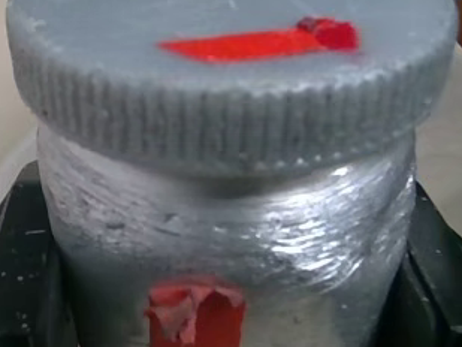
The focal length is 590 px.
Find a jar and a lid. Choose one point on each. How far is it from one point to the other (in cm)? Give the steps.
Jar: pixel (220, 278), depth ≈ 5.7 cm
Lid: pixel (229, 42), depth ≈ 5.5 cm
Offset in the image plane ≈ 2.3 cm
Depth offset = 5.7 - 5.5 = 0.2 cm
Distance = √(offset in the image plane² + depth offset²) = √(2.3² + 0.2²) = 2.3 cm
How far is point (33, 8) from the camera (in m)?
0.061
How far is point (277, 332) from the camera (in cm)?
6.1
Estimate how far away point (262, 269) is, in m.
0.057
